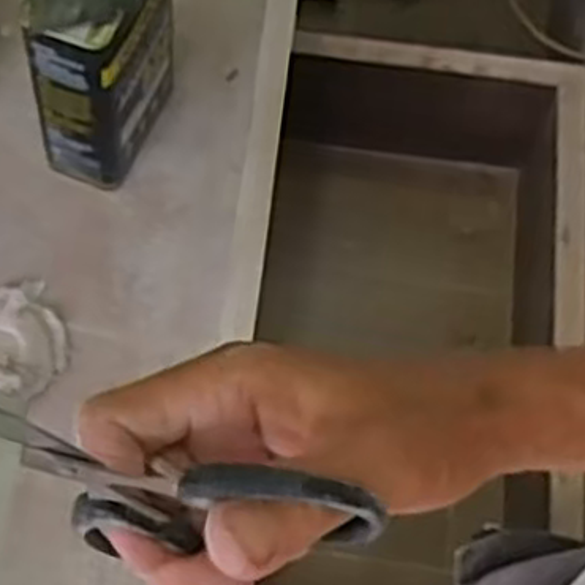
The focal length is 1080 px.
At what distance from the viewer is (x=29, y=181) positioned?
115.4 centimetres

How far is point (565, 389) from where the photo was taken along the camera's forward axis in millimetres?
332

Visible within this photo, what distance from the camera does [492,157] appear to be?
1617 millimetres

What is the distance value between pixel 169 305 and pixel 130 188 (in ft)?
0.48

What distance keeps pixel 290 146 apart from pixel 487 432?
4.158 ft

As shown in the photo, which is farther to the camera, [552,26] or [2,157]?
[552,26]

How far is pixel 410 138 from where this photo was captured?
157.9 cm

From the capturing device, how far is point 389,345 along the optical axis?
1.46 meters

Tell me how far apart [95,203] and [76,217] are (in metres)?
0.03

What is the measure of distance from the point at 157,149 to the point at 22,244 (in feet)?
0.61

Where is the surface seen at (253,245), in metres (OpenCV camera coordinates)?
(-0.039, -0.046, 1.082)

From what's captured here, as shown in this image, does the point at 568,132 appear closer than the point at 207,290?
No

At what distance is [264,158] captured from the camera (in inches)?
45.17

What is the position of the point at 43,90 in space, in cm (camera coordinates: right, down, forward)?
(-23.7, -19.2, 102.5)

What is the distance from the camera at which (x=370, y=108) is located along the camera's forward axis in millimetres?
1520

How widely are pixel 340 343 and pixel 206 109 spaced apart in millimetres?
389

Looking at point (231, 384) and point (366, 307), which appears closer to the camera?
point (231, 384)

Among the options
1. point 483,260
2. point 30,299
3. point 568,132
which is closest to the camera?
point 30,299

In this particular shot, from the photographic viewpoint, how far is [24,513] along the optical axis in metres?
1.00

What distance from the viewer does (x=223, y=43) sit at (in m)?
1.24

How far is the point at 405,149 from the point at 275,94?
0.43 metres

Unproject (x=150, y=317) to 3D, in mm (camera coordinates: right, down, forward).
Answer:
(-145, 25, 1096)

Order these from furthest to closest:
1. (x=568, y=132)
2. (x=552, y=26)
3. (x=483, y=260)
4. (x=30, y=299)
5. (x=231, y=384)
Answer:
(x=552, y=26) → (x=483, y=260) → (x=568, y=132) → (x=30, y=299) → (x=231, y=384)
